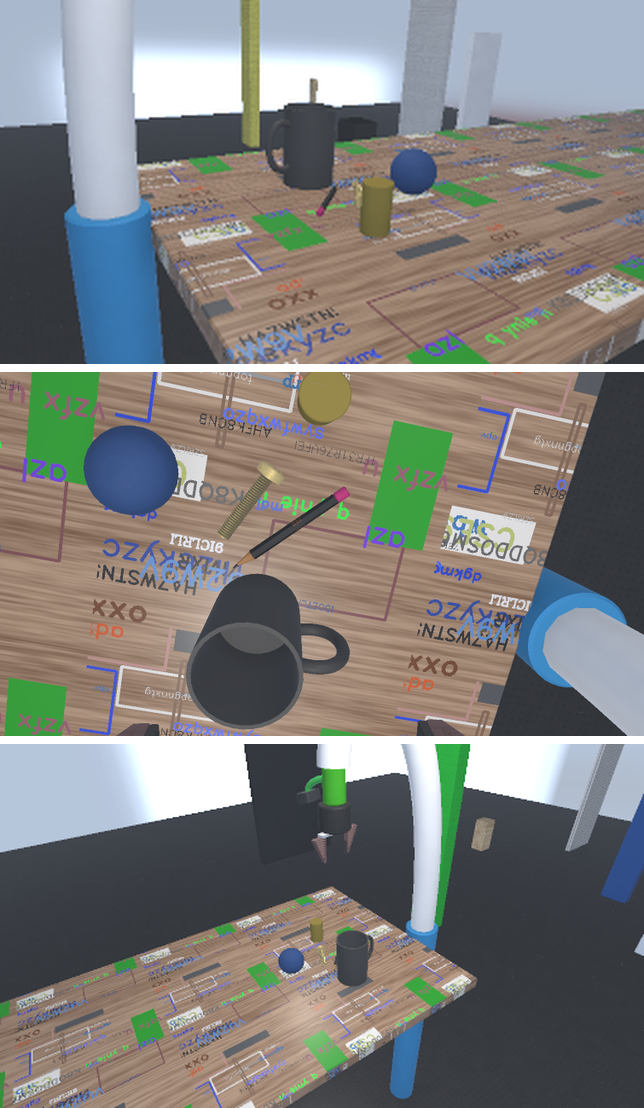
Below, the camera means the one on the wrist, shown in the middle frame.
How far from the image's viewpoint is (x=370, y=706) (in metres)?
0.45

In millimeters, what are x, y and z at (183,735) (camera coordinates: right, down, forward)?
(-129, 170, 441)

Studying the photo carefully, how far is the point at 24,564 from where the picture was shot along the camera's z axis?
39.4 centimetres

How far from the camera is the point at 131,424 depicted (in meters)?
0.38

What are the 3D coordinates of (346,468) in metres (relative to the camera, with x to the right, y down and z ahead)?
(0.021, -0.071, 0.394)

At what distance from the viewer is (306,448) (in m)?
0.39

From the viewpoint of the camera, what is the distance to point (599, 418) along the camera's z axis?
3.875 ft

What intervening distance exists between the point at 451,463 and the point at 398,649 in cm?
17.2

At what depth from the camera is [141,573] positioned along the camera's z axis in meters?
0.40

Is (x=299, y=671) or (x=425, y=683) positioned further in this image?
(x=425, y=683)

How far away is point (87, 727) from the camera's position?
1.420 ft

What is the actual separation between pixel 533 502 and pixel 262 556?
23.8cm

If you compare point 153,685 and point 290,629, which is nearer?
point 290,629

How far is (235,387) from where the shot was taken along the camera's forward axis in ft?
1.23

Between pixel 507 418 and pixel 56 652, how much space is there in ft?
1.43

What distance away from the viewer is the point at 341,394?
1.054ft

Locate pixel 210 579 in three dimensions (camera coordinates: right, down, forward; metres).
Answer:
(-0.097, 0.022, 0.408)

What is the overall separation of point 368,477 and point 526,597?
7.13 inches

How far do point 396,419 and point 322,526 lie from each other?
0.11m

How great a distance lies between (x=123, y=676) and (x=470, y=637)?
1.037ft
